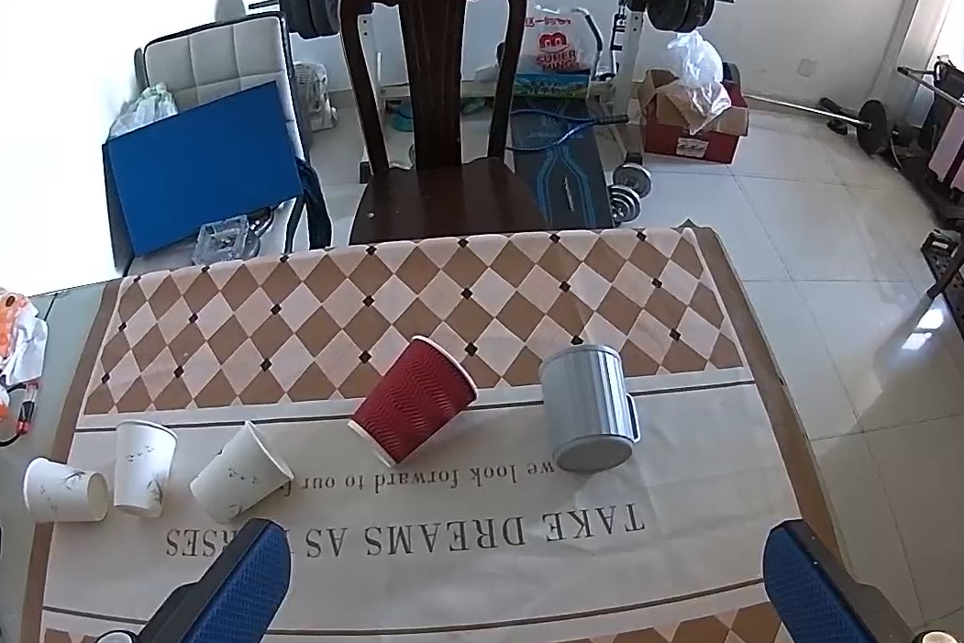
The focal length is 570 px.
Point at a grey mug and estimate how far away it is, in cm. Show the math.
Location: (584, 390)
Opposite edges: (579, 345), (601, 470)
Span in the image = sqrt((601 - 579)^2 + (470 - 345)^2) = 127 px
Physical span: about 12.3 cm
Depth = focal length * physical span / span in the image = 570 * 12.3 / 127 = 55.2 cm
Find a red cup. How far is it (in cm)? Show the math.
Location: (421, 390)
Opposite edges: (370, 442), (453, 359)
Span in the image = sqrt((453 - 370)^2 + (442 - 359)^2) = 117 px
Physical span: about 11.2 cm
Depth = focal length * physical span / span in the image = 570 * 11.2 / 117 = 54.6 cm
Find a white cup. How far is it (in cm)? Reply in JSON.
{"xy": [248, 469], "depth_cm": 48.1}
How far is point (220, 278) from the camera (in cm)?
69.8
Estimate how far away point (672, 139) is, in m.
2.108
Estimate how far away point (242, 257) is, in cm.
111.2
